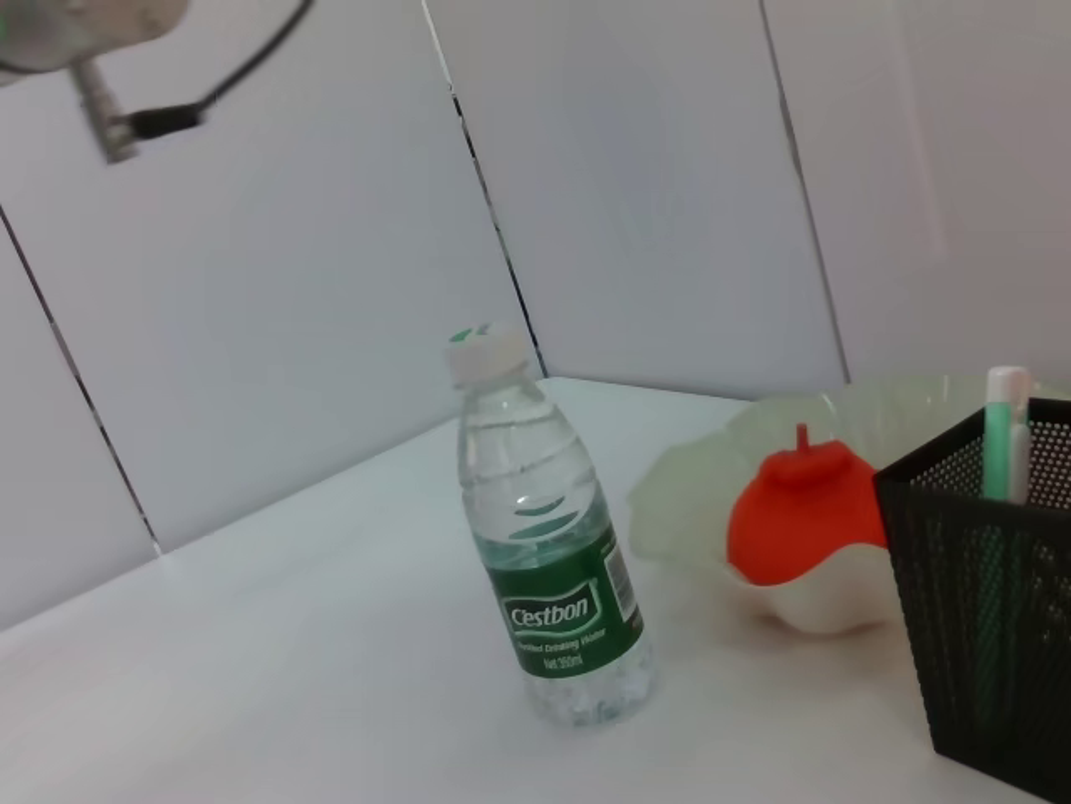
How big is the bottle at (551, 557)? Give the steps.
Real size: about 17.9 cm
Edges: (478, 328), (604, 720)
Apparent size = sqrt((604 - 478)^2 + (720 - 328)^2) = 412 px
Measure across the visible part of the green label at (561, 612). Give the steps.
Real size: about 5.7 cm
Edges: (509, 631), (632, 587)
Apparent size = sqrt((632 - 509)^2 + (631 - 587)^2) = 131 px
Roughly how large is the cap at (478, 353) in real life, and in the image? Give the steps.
Real size: about 3.4 cm
Edges: (447, 362), (526, 341)
Apparent size = sqrt((526 - 447)^2 + (362 - 341)^2) = 82 px
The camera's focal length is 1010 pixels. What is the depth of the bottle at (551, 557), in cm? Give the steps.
Depth = focal length * real size / apparent size = 1010 * 17.9 / 412 = 43.9 cm
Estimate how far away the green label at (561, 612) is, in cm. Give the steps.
Depth = focal length * real size / apparent size = 1010 * 5.7 / 131 = 43.9 cm
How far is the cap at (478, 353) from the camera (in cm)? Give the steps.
Depth = focal length * real size / apparent size = 1010 * 3.4 / 82 = 41.9 cm
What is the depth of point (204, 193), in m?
0.877
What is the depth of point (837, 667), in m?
0.434
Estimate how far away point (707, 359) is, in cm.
84.1
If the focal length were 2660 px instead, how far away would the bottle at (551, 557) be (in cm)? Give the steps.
Depth = focal length * real size / apparent size = 2660 * 17.9 / 412 = 115.6 cm
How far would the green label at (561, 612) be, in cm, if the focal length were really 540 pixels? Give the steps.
Depth = focal length * real size / apparent size = 540 * 5.7 / 131 = 23.5 cm
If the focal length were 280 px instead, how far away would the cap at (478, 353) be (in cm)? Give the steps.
Depth = focal length * real size / apparent size = 280 * 3.4 / 82 = 11.6 cm
